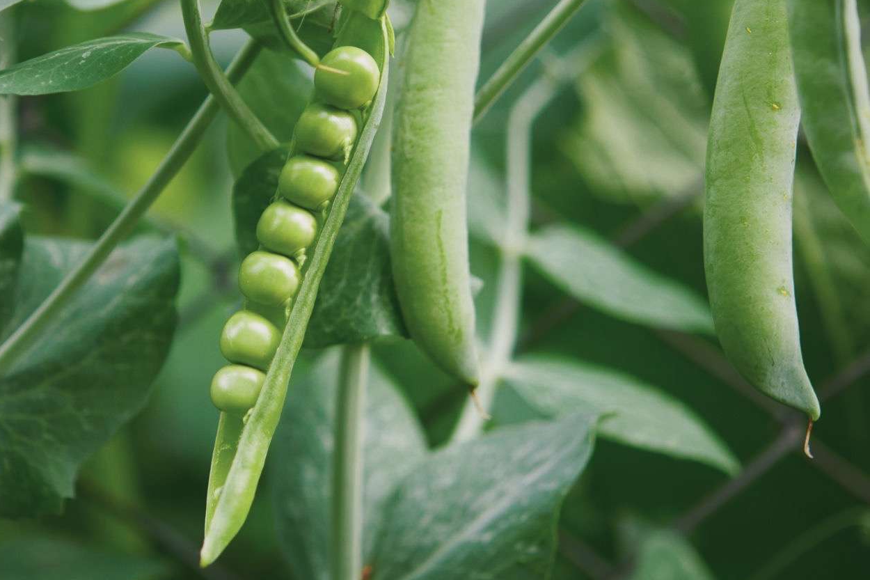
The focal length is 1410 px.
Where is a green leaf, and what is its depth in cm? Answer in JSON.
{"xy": [51, 69], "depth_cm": 23.3}
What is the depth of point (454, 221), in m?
0.25
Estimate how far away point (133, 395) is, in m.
0.29
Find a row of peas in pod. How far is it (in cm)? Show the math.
Location: (291, 224)
Endpoints: (226, 412), (358, 49)
Span in the image = sqrt((358 - 226)^2 + (412 - 49)^2) = 386 px
Physical span: about 6.2 cm
Distance from the camera = focal length * physical span / span in the image = 1410 * 6.2 / 386 = 22.6 cm
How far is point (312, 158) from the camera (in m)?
0.23
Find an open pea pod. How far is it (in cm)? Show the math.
Location: (287, 314)
Endpoints: (204, 565), (375, 21)
Span in the image = sqrt((375 - 204)^2 + (565 - 21)^2) = 570 px
Physical span: about 8.9 cm
Distance from the camera = focal length * physical span / span in the image = 1410 * 8.9 / 570 = 22.0 cm
